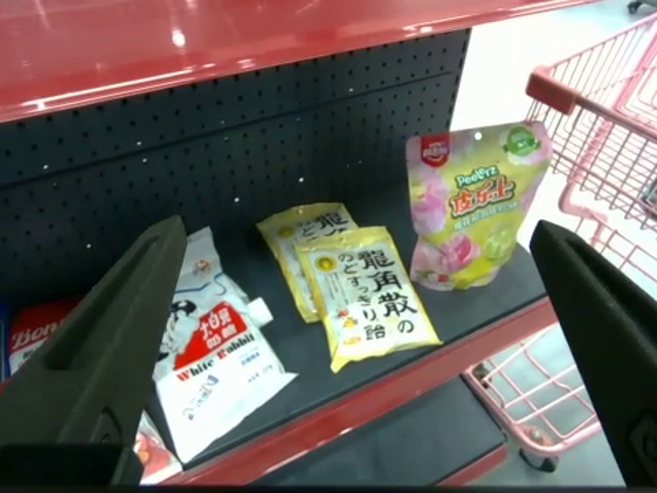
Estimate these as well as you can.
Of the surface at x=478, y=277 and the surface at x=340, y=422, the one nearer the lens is the surface at x=340, y=422.
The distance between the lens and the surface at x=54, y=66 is 0.153 m.
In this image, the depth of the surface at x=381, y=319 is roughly 0.512 m.
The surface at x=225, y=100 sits 0.520 m from the camera.
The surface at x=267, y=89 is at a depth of 0.535 m.
